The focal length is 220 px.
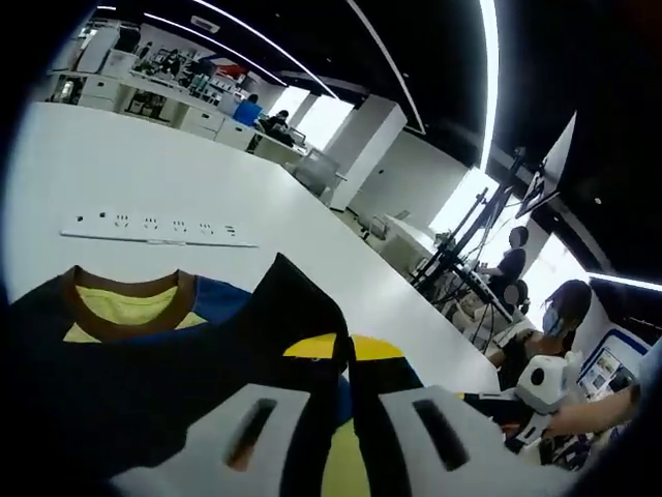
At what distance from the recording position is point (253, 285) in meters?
0.24

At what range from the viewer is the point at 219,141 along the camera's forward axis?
1.70 metres

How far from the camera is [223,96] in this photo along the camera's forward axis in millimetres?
1884

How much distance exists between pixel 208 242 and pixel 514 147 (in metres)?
4.01

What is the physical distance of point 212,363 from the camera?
0.12 m

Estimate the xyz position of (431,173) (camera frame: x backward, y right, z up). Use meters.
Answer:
(-4.352, 1.998, 1.525)

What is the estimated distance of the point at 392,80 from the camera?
2.95 m

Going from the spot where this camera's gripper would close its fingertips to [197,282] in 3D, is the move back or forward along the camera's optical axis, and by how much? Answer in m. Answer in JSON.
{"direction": "forward", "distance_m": 0.051}

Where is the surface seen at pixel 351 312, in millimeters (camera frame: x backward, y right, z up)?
(-318, 15, -105)

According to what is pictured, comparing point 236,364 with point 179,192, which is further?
point 179,192

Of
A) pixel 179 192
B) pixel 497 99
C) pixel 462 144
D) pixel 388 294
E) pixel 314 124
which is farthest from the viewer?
pixel 314 124

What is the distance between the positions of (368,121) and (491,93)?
268.4cm

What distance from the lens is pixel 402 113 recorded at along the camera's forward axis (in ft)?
12.50

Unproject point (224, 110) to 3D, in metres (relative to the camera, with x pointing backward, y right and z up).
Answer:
(-1.881, -1.321, 1.502)

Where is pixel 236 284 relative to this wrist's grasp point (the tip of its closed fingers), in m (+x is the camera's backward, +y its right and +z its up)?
(-0.097, -0.115, 0.004)

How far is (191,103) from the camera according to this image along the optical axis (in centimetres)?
135.7

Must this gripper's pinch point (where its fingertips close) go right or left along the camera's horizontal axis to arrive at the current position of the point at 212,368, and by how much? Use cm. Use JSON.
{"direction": "left", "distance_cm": 9.2}

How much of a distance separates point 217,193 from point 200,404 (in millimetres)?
367

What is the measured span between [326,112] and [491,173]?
4296 millimetres

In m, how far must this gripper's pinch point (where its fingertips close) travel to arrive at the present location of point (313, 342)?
0.03

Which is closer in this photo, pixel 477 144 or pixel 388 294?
pixel 388 294

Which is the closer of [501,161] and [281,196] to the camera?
[281,196]

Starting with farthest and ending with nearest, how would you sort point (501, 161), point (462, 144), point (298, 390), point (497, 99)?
point (462, 144)
point (501, 161)
point (497, 99)
point (298, 390)

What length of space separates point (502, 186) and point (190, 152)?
1075mm

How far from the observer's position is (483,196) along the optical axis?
144.3cm

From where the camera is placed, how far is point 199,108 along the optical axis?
1.33 metres
